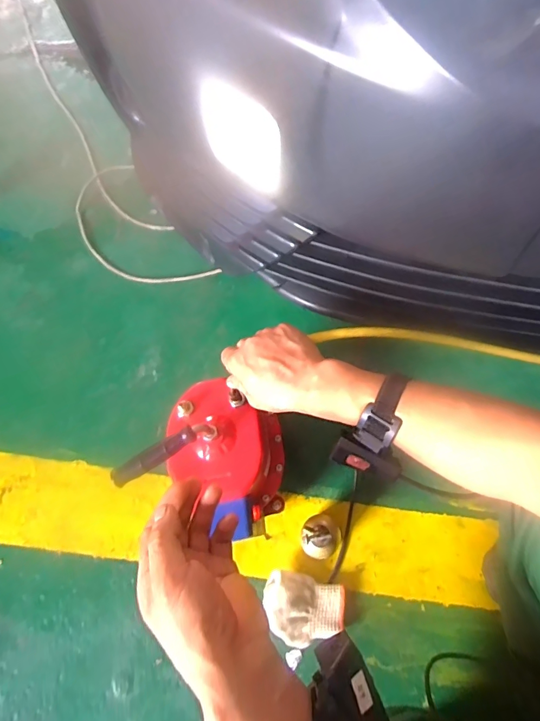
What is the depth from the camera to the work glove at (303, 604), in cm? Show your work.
Opposite edges: (262, 604), (345, 604)
Real size across the line of sight ~ 12.5 cm
Apparent size = 345 - 262 = 83 px
Focal length ~ 420 px
Distance from the camera = focal length * real size / apparent size = 420 * 12.5 / 83 = 63.3 cm
